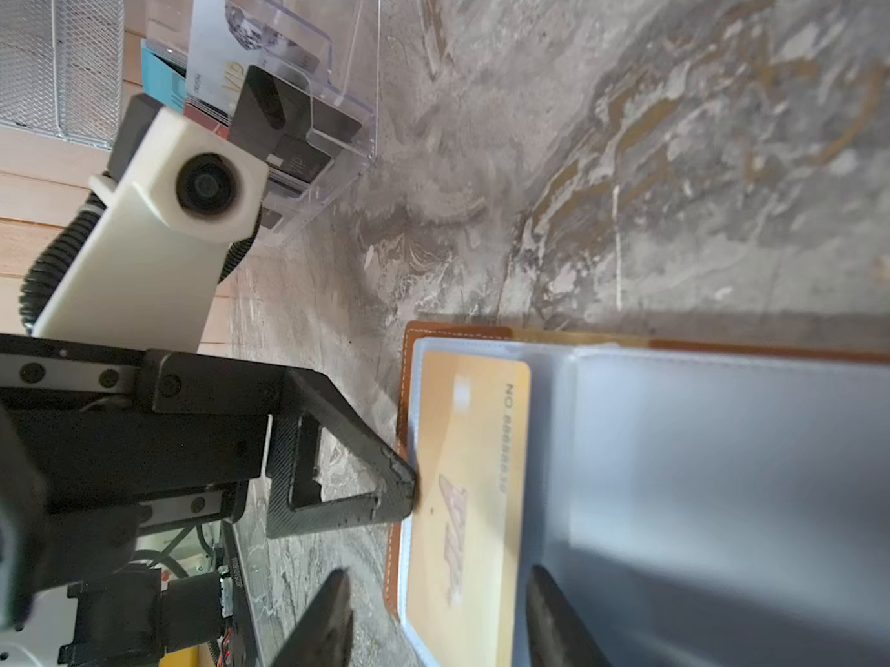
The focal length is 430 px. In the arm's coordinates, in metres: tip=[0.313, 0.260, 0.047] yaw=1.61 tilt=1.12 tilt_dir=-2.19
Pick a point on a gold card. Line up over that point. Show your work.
Gold card: pixel (475, 390)
Spot straight below the gripper: (503, 571)
Error right in the image ≈ -0.009 m
Error up in the image ≈ 0.041 m
Image right, in the arm's axes = (cos(yaw), sin(yaw)) = (cos(1.61), sin(1.61)) = (-0.039, 0.999)
Image up, in the arm's axes = (-sin(yaw), cos(yaw)) = (-0.999, -0.039)
Move = error right * image right + error up * image up = -0.009 * (-0.039, 0.999) + 0.041 * (-0.999, -0.039) = (-0.041, -0.011) m
Goal = tip + move = (0.313, 0.260) + (-0.041, -0.011) = (0.272, 0.249) m
Length of the move = sqrt((-0.041)^2 + (-0.011)^2) = 0.042 m
Lined up before moving (within 0.02 m)? 0.042 >= 0.02, so no
